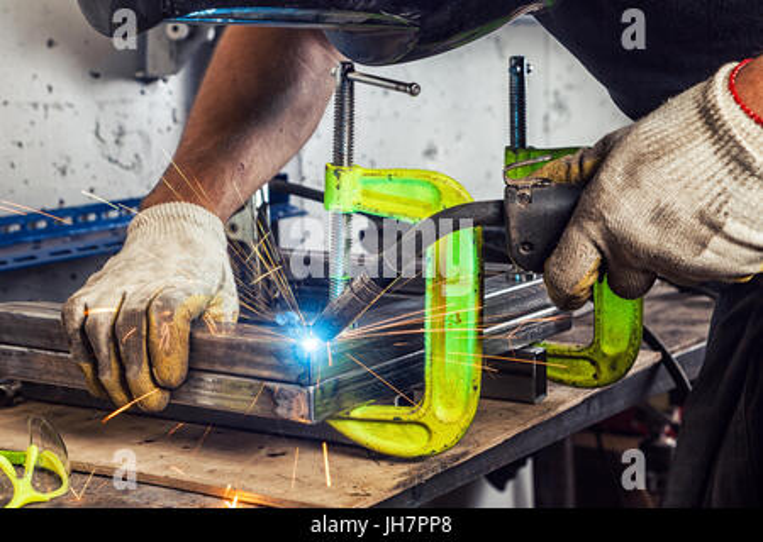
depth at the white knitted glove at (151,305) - 1.14 m.
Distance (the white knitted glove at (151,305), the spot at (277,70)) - 0.37 m.
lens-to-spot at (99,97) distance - 1.63 m.
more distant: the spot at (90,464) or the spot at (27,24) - The spot at (27,24).
